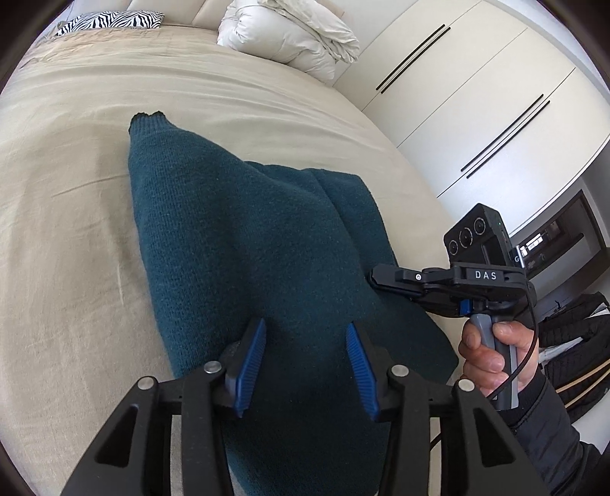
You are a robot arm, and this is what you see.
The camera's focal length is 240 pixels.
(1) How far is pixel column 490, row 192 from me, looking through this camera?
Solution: about 108 cm
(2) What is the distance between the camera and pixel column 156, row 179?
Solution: about 11 cm
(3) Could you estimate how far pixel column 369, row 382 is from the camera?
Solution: about 7 cm
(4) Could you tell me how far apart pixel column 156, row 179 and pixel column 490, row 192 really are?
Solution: about 164 cm
